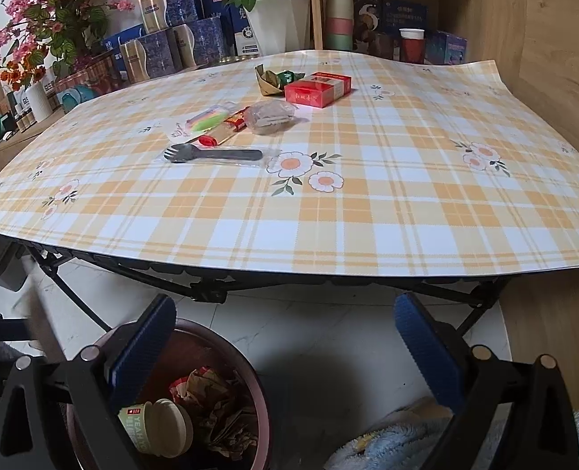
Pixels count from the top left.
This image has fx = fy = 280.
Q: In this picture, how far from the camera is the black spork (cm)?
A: About 25 cm
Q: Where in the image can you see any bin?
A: column 257, row 389
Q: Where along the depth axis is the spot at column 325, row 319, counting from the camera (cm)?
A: About 65 cm
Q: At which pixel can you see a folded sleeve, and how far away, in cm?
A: Folded sleeve not visible
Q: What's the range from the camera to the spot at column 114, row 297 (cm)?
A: About 72 cm
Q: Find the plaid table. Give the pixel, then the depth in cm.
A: column 375, row 202, 19 cm
